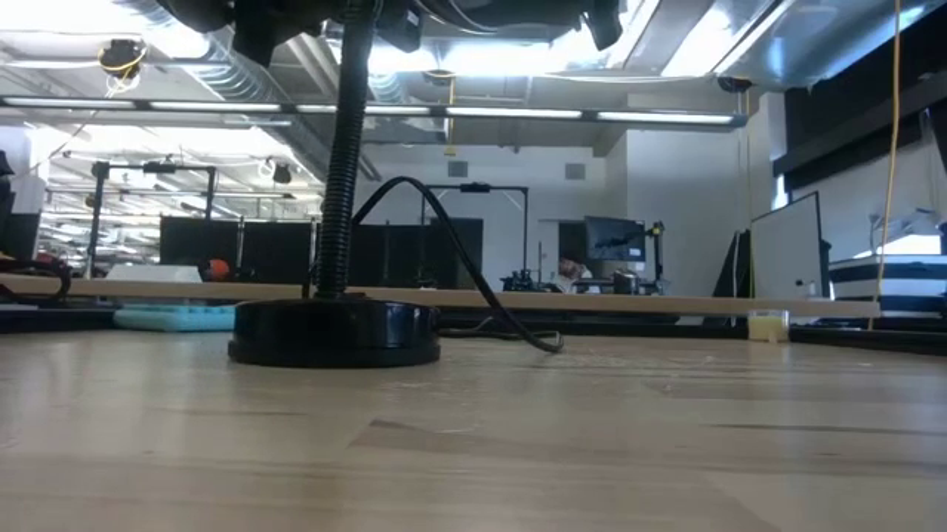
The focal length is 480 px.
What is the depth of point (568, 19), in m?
0.324
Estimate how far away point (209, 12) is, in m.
0.431
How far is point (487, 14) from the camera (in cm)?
33.0
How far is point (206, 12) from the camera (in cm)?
42.9
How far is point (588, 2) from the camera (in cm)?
34.4
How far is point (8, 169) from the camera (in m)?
0.413
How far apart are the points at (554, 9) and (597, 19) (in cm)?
3.2
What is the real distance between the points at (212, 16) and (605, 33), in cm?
35.0
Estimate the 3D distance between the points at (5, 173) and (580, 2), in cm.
48.9
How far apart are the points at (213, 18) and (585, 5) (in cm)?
33.4
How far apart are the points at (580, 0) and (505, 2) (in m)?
0.054
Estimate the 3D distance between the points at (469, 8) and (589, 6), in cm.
8.7
